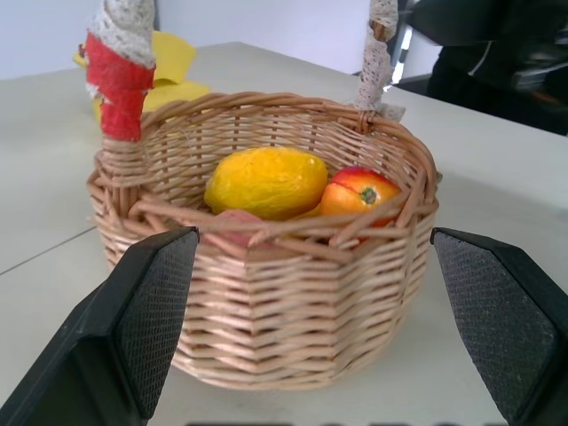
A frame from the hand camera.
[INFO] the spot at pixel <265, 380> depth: 0.174 meters
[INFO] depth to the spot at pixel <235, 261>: 0.136 meters
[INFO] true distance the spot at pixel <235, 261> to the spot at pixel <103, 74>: 0.086 meters
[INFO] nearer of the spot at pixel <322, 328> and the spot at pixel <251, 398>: The spot at pixel <322, 328>
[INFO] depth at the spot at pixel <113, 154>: 0.145 meters
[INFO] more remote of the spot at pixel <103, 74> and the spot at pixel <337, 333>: The spot at pixel <337, 333>
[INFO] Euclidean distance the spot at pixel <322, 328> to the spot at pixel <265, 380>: 0.043 meters
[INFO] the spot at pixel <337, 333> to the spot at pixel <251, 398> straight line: 0.065 meters
